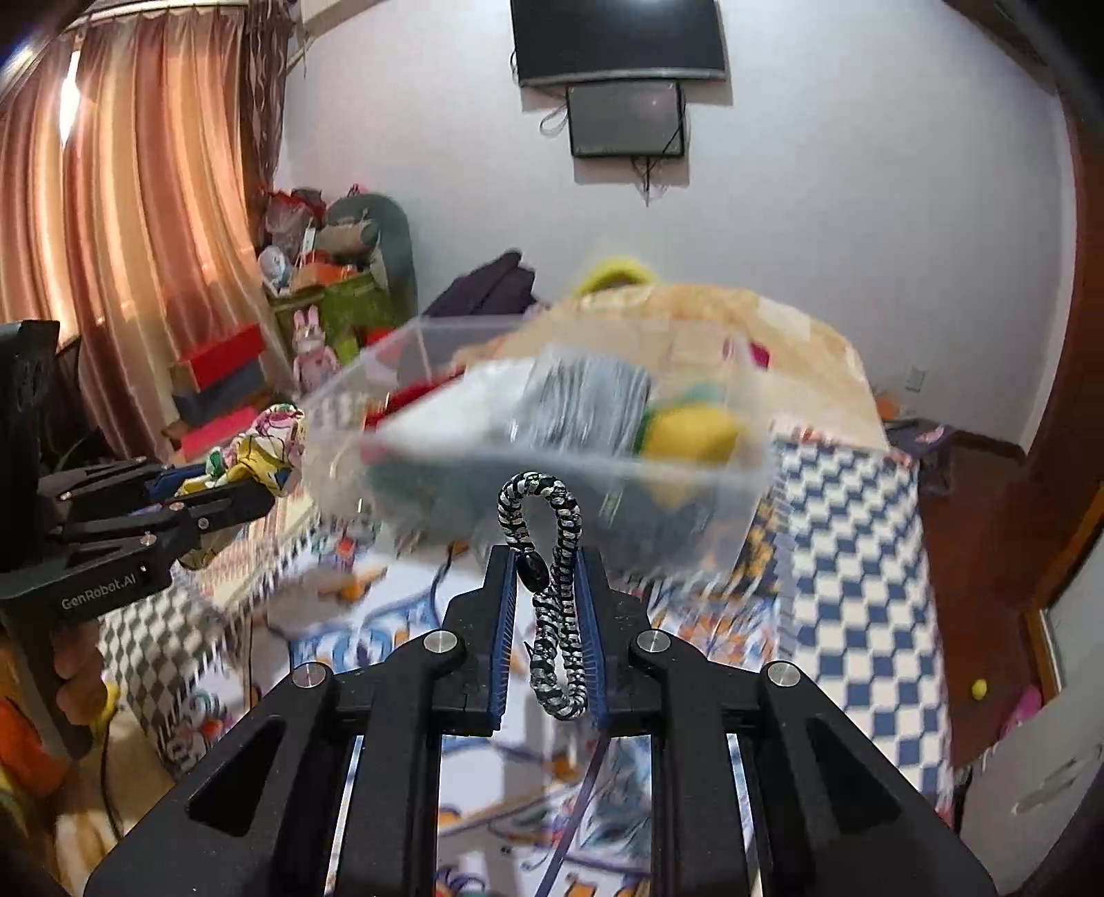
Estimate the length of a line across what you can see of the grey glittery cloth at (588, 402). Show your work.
True size: about 5.9 cm
Edges: (524, 396), (644, 409)
Size in the image = sqrt((644 - 524)^2 + (409 - 396)^2) = 121 px
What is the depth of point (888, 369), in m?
1.256
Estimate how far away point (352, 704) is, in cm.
6.3
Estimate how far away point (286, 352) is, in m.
1.594
